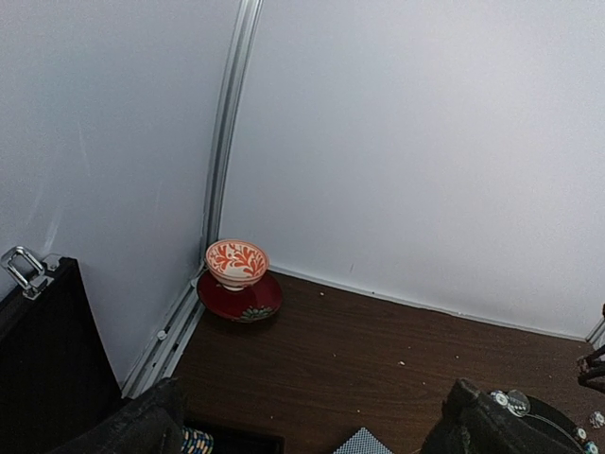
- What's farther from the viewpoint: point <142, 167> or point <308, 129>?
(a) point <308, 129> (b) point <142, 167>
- a
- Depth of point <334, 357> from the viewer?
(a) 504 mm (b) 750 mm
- a
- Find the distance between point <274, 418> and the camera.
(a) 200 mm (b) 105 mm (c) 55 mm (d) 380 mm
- d
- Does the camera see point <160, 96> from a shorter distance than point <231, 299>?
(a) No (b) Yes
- b
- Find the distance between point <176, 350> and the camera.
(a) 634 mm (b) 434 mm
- b
